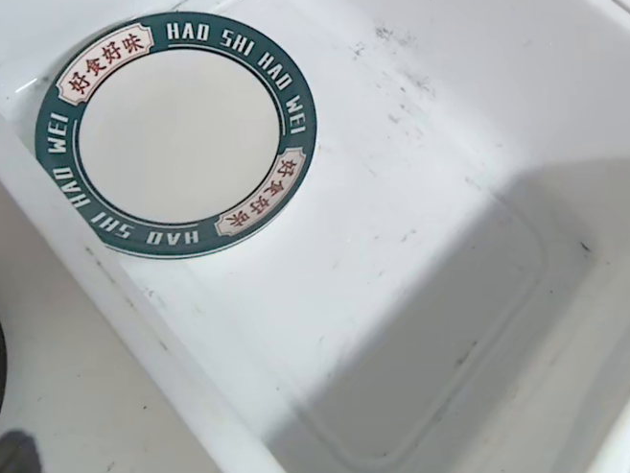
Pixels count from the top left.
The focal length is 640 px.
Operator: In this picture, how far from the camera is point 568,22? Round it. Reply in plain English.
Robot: From the viewpoint of this photo, point 568,22 is 37 centimetres away.
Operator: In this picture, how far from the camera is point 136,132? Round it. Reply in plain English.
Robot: From the viewpoint of this photo, point 136,132 is 44 centimetres away.
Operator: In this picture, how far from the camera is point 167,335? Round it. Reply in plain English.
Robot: From the viewpoint of this photo, point 167,335 is 26 centimetres away.
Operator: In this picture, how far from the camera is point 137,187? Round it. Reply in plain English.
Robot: From the viewpoint of this photo, point 137,187 is 42 centimetres away.
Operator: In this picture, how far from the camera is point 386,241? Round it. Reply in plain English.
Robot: From the viewpoint of this photo, point 386,241 is 44 centimetres away.
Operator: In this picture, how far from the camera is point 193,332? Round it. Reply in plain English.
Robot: From the viewpoint of this photo, point 193,332 is 41 centimetres away.
